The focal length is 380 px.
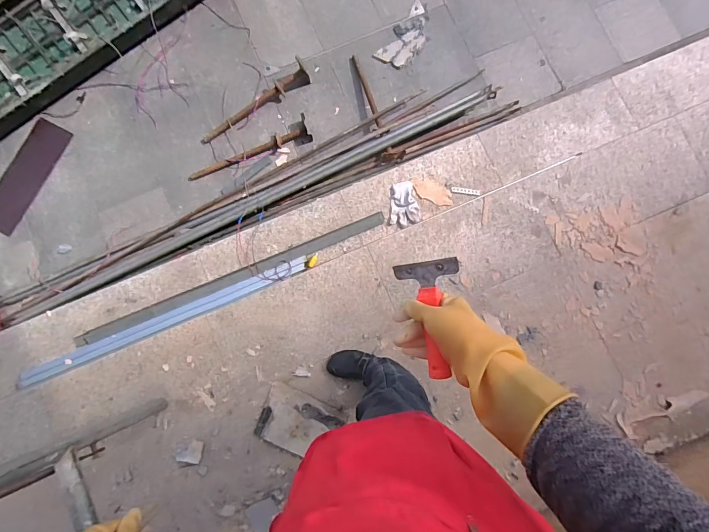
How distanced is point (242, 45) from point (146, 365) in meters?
1.46

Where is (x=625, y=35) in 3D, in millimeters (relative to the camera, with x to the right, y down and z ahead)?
(1269, -1079, 1763)

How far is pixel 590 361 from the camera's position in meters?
1.26

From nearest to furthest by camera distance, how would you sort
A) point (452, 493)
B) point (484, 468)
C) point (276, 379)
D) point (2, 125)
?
1. point (452, 493)
2. point (484, 468)
3. point (276, 379)
4. point (2, 125)

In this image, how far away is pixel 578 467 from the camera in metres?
0.30

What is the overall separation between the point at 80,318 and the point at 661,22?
9.500 ft

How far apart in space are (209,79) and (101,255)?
0.93m

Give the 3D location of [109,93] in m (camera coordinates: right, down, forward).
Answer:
(-1.100, -0.774, 1.690)

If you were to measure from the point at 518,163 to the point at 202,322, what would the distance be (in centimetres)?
134.9

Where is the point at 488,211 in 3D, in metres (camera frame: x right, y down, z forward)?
(0.472, -0.190, 1.322)

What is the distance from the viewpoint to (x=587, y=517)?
0.953ft

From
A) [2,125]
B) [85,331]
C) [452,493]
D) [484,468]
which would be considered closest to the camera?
[452,493]

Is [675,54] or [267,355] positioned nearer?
[267,355]

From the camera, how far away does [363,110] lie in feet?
5.59

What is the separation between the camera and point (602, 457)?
300mm

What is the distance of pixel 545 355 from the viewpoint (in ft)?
4.13

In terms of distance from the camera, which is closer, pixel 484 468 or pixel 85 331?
pixel 484 468

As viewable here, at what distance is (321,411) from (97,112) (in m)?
1.64

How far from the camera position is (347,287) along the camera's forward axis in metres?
1.30

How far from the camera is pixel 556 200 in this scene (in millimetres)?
1328

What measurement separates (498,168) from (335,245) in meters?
0.72

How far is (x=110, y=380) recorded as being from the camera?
1.28 metres

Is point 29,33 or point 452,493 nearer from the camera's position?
point 452,493
